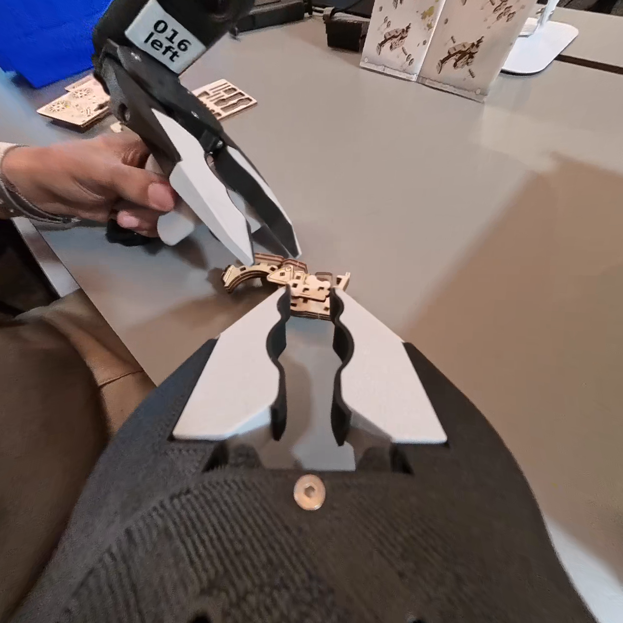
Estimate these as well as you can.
farther target (pixel <50, 36>, pixel <277, 159>): Pixel <50, 36>.
farther target (pixel <316, 243>, the blue bin located at <47, 37>): The blue bin located at <47, 37>.
farther target (pixel <146, 575>, pixel <577, 231>): Pixel <577, 231>.
farther target (pixel <445, 472>, pixel <22, 452>): Pixel <22, 452>.
point-to-point distance the blue bin located at <47, 37>–pixel <50, 36>: 0.5cm.
spatial distance pixel <577, 231> to pixel <22, 452>: 41.9cm.
